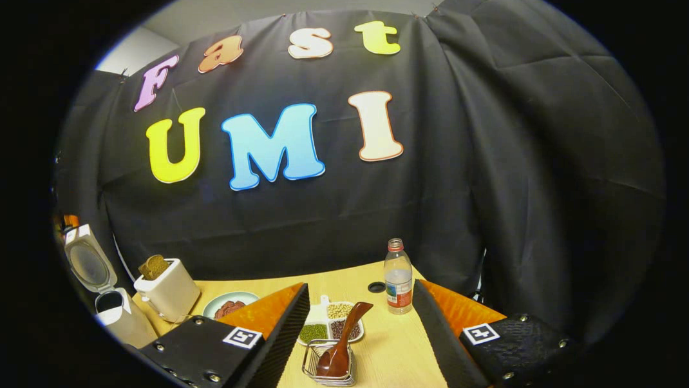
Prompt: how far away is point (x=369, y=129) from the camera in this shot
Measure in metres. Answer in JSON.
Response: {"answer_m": 0.713}

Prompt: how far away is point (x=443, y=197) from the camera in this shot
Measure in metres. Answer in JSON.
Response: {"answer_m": 0.703}

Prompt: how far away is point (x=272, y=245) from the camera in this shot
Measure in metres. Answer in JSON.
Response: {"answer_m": 0.703}

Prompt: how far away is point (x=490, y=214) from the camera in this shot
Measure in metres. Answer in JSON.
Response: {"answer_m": 0.569}

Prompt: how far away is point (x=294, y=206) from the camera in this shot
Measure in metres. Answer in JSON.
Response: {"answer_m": 0.704}

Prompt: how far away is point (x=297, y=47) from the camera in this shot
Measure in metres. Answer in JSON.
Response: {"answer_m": 0.665}

